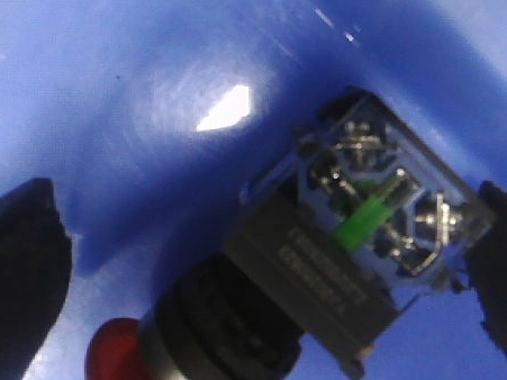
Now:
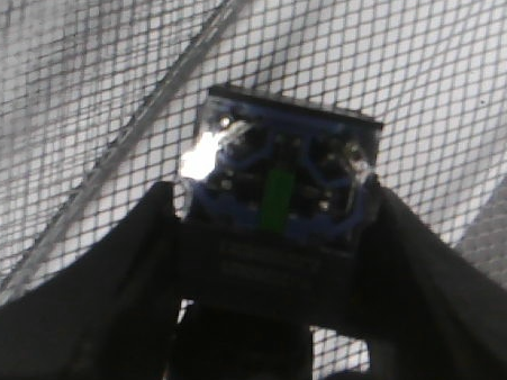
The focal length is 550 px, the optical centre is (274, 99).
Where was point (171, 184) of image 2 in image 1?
on the gripper
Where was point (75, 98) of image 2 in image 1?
out of view
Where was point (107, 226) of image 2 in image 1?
out of view
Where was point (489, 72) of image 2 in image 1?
out of view
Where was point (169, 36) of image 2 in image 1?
out of view
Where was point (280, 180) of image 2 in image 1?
moved
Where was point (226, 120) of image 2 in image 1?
moved
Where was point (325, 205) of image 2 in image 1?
moved
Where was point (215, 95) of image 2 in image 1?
moved
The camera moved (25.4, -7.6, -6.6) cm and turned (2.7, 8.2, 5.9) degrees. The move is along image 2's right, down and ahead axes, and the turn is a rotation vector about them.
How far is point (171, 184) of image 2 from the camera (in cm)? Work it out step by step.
Match in image 1: it moves with the camera, so can't triangulate
Depth by eye ≈ 11.8 cm
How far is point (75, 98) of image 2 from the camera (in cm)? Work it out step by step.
Match in image 1: out of view, so can't triangulate
Depth by eye ≈ 21.3 cm
